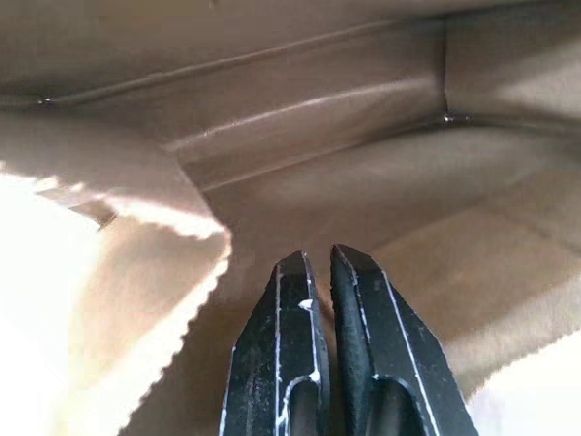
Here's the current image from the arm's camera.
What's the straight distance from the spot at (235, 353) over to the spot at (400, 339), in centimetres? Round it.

3 centimetres

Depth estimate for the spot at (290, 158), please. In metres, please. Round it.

0.15 metres

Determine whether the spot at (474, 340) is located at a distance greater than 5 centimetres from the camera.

yes

